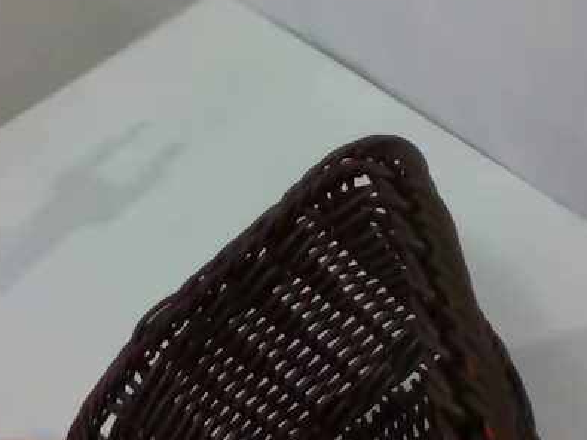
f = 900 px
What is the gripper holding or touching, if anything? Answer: Can't tell; no gripper is clearly visible
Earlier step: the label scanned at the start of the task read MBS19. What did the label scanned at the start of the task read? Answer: MBS19
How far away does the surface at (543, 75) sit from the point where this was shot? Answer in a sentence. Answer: The camera sees the surface at (543, 75) at a depth of 0.443 m.
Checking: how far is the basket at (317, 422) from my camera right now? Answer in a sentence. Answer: The basket at (317, 422) appears at a camera distance of 0.435 m.
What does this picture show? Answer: A dark brown woven basket is seen close up against a plain white surface, with a faint shadow to the left.
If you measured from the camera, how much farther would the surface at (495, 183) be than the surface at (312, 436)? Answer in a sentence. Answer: Measured from the camera, the surface at (495, 183) sits behind the surface at (312, 436) by 0.122 m.
